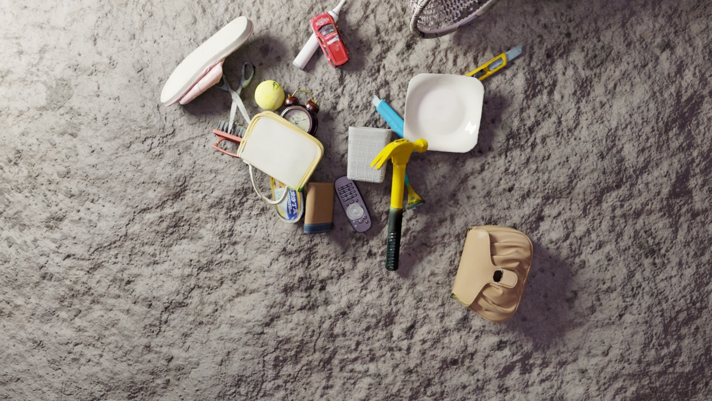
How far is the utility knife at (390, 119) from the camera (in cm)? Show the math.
Opposite edges: (372, 99), (403, 131)
Actual size across the view ~ 9.9 cm
Size in pixels = sqrt((403 - 372)**2 + (131 - 99)**2) = 45 px
Focal length ~ 510 px
Depth = focal length * actual size / size in pixels = 510 * 9.9 / 45 = 112.2 cm
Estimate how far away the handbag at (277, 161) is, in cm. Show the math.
Opposite edges: (300, 128), (258, 195)
Actual size across the view ~ 17.1 cm
Size in pixels = sqrt((300 - 258)**2 + (195 - 128)**2) = 79 px
Depth = focal length * actual size / size in pixels = 510 * 17.1 / 79 = 110.4 cm
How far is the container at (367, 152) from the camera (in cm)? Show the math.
Opposite edges: (369, 127), (369, 182)
Actual size across the view ~ 12.0 cm
Size in pixels = 182 - 127 = 55 px
Depth = focal length * actual size / size in pixels = 510 * 12.0 / 55 = 111.3 cm
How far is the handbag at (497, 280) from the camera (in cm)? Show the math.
Opposite edges: (506, 226), (482, 318)
Actual size across the view ~ 20.4 cm
Size in pixels = sqrt((506 - 482)**2 + (318 - 226)**2) = 95 px
Depth = focal length * actual size / size in pixels = 510 * 20.4 / 95 = 109.5 cm
